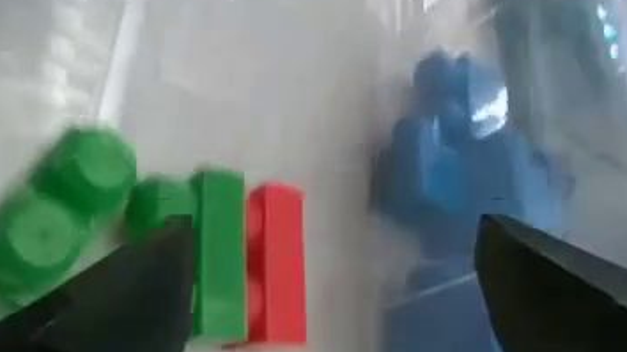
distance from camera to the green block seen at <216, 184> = 22.0 cm
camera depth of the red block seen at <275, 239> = 22.6 cm
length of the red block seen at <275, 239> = 6.4 cm
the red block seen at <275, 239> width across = 2.2 cm
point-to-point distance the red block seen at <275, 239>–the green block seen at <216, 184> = 3.2 cm
